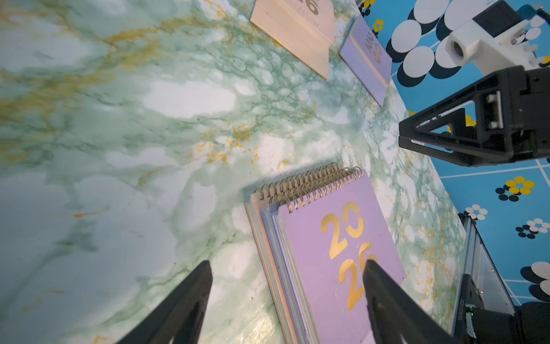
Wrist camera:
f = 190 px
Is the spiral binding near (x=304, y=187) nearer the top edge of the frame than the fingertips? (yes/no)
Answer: yes
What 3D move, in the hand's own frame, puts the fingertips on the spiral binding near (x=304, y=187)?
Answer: right 2.3 cm, then down 3.1 cm, then forward 11.5 cm
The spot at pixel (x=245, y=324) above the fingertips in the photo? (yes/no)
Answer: no
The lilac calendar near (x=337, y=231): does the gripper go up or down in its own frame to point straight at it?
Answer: down
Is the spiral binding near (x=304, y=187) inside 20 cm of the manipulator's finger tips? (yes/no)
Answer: yes
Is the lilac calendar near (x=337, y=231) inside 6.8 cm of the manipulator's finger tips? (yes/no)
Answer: no
